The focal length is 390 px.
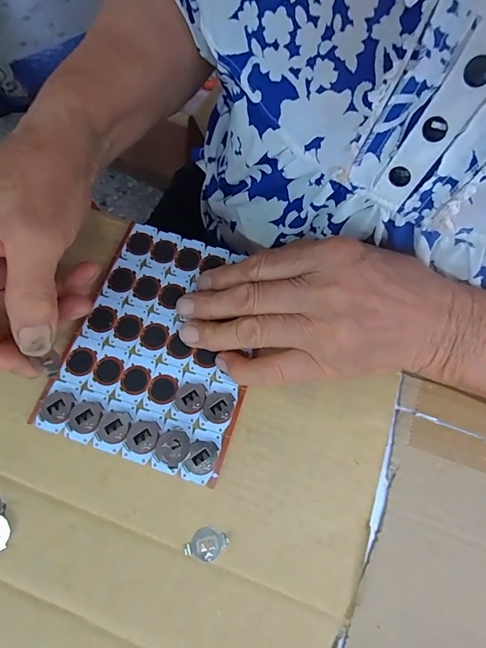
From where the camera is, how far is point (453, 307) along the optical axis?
215 millimetres

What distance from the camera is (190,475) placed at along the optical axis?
219 millimetres

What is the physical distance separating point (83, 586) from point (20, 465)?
7.4 centimetres

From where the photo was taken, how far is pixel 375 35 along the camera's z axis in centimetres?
18.5

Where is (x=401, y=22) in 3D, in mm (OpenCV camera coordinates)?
(71, -136, 174)

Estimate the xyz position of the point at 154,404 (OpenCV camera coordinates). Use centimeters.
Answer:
(-5.4, 4.9, 23.4)

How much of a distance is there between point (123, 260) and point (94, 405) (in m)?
0.100

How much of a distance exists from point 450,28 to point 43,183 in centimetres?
19.2

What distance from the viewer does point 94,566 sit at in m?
0.203

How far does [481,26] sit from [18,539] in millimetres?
323

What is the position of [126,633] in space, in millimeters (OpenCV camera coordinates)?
(-58, 156, 195)

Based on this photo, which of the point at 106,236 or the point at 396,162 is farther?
the point at 106,236

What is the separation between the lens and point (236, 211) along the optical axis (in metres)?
0.308

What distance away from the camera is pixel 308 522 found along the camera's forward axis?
21.5 cm

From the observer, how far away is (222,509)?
216 mm

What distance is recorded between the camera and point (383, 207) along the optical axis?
0.228m

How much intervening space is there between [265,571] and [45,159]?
23.9 cm

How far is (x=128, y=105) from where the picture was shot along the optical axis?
0.850 ft

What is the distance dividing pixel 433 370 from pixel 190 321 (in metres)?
0.147

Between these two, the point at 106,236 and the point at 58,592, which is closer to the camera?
the point at 58,592

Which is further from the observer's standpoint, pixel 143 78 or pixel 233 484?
pixel 143 78
